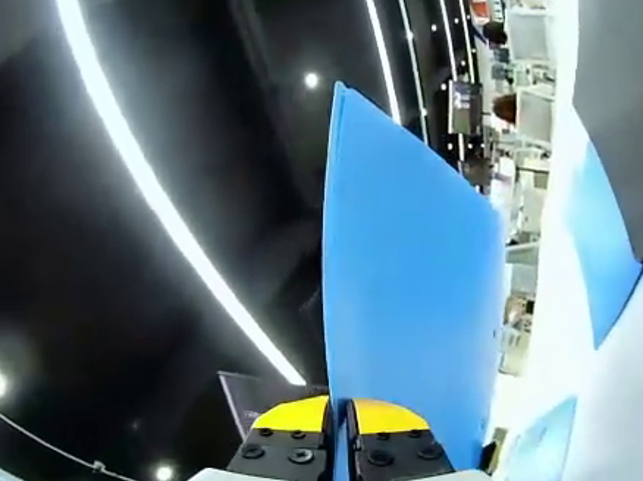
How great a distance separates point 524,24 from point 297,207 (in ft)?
8.930

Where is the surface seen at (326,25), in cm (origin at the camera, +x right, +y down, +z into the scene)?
(2.2, -248.7, 296.5)

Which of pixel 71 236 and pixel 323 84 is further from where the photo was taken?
pixel 323 84

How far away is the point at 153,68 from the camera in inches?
69.05

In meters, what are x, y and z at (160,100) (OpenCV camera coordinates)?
(-1.168, -1.028, 1.874)

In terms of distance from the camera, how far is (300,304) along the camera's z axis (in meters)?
3.348

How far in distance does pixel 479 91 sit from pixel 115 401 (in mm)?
4294

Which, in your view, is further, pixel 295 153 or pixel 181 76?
pixel 295 153

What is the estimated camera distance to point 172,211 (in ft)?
5.434

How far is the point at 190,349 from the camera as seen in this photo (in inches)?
90.43

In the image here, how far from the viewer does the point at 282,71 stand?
2.676 metres

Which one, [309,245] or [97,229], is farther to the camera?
[309,245]

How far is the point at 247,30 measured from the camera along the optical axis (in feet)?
7.453

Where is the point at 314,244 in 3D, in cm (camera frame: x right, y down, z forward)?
(-7.0, 4.0, 341.3)

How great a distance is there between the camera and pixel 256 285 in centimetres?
285.1

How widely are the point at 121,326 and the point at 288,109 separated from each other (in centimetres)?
239.4

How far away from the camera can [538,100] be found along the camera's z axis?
171.5 cm

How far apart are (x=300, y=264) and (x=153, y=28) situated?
104.80 inches

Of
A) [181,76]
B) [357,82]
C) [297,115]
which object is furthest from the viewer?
[357,82]

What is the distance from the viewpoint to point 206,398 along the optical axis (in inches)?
95.51

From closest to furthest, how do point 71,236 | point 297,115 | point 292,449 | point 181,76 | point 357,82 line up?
1. point 292,449
2. point 71,236
3. point 181,76
4. point 297,115
5. point 357,82

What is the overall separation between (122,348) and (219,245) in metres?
1.155

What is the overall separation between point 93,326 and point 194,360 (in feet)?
3.076
